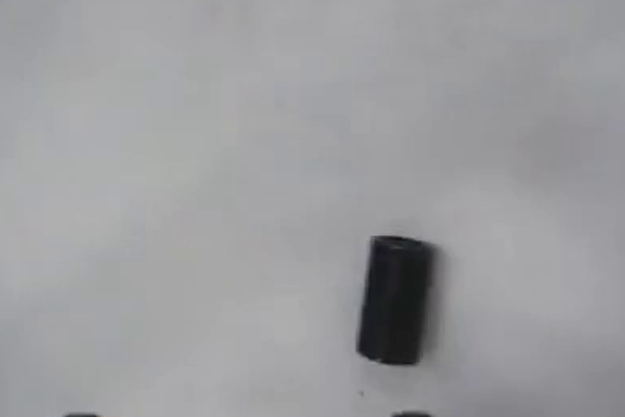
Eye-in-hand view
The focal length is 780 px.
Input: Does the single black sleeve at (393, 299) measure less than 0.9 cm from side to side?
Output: nope
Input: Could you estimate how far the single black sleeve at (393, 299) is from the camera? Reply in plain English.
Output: I'd say 22.3 cm.
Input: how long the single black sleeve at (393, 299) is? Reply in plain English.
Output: I make the single black sleeve at (393, 299) about 3.7 cm.
